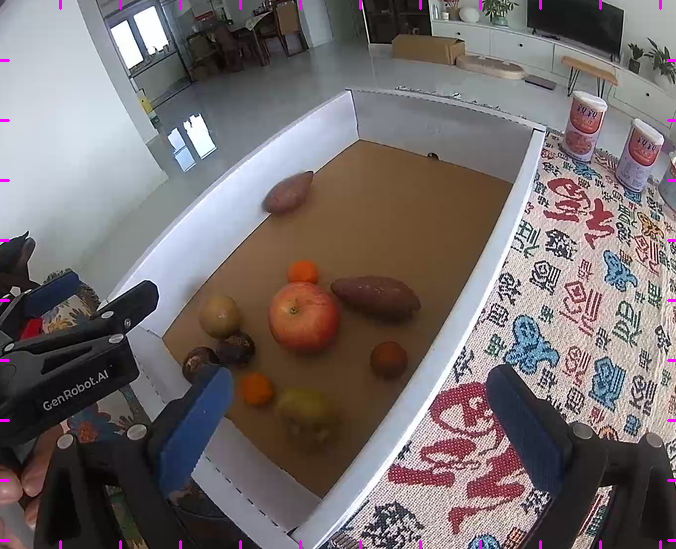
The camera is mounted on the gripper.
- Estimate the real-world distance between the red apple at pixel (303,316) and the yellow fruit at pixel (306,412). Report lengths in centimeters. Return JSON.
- {"result_cm": 8.0}
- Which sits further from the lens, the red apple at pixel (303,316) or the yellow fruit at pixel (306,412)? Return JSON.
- {"result": "red apple"}
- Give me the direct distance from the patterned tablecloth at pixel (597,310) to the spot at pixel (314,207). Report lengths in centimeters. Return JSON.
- {"result_cm": 37.7}
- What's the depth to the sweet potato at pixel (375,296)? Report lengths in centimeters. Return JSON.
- {"result_cm": 26.3}
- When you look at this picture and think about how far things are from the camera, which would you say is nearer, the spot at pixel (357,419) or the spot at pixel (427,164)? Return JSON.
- {"result": "spot at pixel (357,419)"}
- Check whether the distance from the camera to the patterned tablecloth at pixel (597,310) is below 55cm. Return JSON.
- {"result": true}
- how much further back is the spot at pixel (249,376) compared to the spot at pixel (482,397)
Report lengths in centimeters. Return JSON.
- {"result_cm": 3.4}
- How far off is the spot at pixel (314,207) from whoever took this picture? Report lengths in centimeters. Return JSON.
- {"result_cm": 40.2}
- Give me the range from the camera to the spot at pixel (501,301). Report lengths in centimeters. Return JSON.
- {"result_cm": 27.3}
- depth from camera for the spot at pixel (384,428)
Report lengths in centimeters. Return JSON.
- {"result_cm": 14.7}
